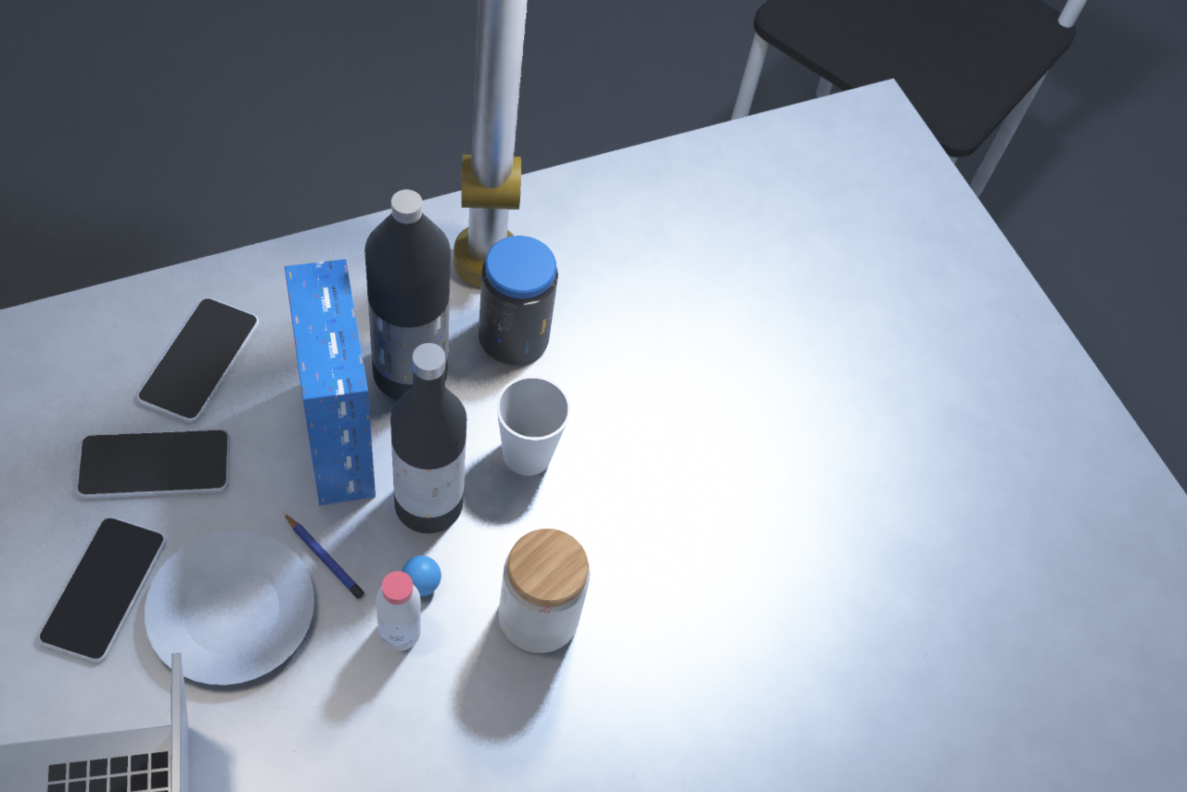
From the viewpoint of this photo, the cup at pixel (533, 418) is 5.0 ft away.
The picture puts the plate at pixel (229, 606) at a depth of 4.6 ft.
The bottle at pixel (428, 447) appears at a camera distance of 4.3 ft.
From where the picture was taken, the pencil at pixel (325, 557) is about 4.7 ft away.
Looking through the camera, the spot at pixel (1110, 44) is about 9.8 ft away.
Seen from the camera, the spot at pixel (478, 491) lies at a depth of 4.9 ft.
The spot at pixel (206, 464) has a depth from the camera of 4.8 ft.
